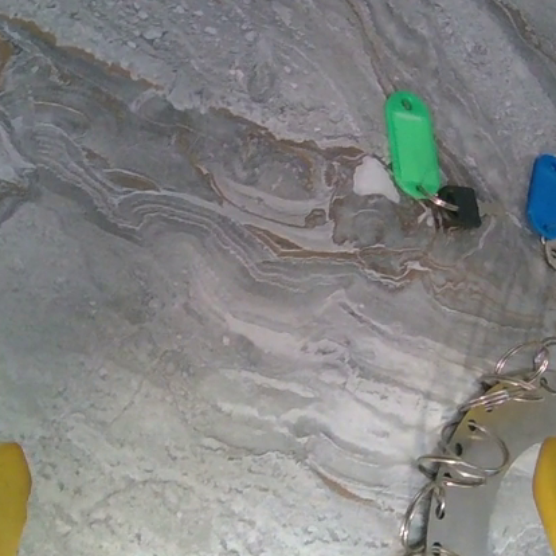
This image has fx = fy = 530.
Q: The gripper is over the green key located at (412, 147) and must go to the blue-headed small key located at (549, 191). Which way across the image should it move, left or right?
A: Right
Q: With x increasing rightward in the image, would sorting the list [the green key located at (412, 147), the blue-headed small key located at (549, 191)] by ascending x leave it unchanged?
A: Yes
